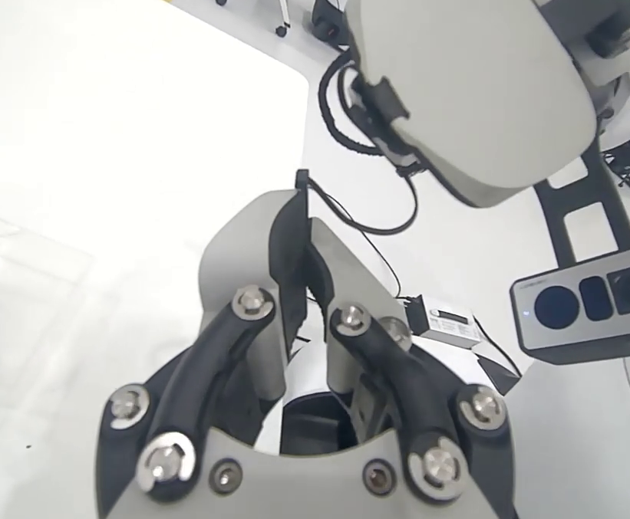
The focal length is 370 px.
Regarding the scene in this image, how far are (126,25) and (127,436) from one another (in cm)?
58.2

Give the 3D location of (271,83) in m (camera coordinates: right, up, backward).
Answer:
(-0.070, 0.288, -0.568)

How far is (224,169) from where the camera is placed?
1.361ft

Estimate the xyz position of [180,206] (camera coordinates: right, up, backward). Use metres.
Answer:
(-0.133, 0.053, -0.356)

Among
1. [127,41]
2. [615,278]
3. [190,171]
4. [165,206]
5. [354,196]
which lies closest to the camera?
[615,278]

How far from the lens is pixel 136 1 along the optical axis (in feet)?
1.657

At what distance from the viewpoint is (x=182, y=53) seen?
1.619 feet

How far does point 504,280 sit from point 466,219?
0.393 m

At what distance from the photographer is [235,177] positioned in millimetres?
416

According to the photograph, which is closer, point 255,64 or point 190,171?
point 190,171

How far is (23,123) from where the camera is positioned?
31.2 cm

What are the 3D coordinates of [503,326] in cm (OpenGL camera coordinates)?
(87.4, -31.1, -175.2)

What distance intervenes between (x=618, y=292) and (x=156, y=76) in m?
0.505

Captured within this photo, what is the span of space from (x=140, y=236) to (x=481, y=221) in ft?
7.284

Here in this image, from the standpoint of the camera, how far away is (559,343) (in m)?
0.147

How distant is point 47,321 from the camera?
0.813 ft

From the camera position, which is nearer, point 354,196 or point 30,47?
point 30,47

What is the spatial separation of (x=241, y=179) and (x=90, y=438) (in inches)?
11.22

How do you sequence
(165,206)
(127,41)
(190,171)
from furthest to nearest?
1. (127,41)
2. (190,171)
3. (165,206)

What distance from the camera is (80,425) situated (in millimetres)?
230

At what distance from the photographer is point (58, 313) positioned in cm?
25.4

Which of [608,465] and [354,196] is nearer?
[608,465]

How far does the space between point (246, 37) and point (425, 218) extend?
1.464 metres
